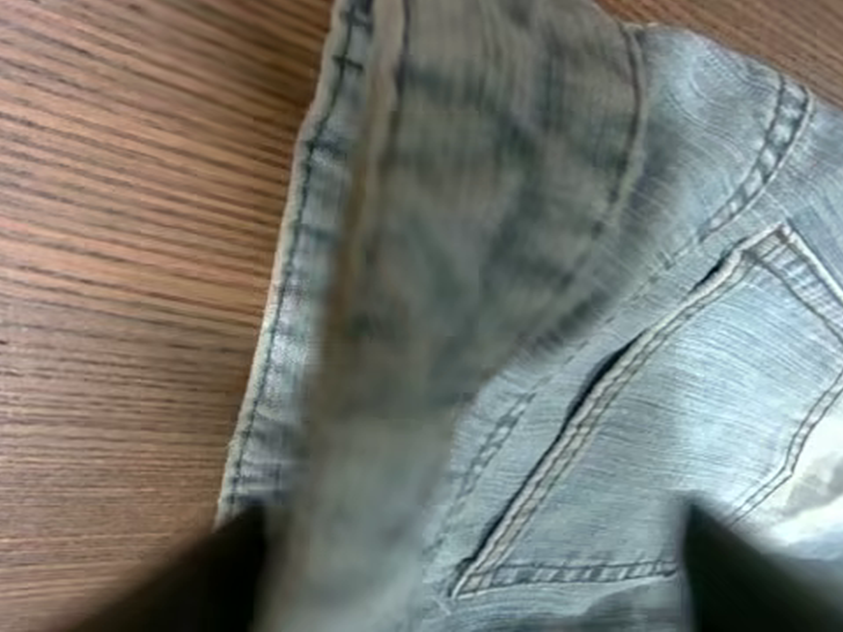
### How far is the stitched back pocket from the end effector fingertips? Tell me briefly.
Straight-line range from the fingertips to the stitched back pocket: 127 mm.

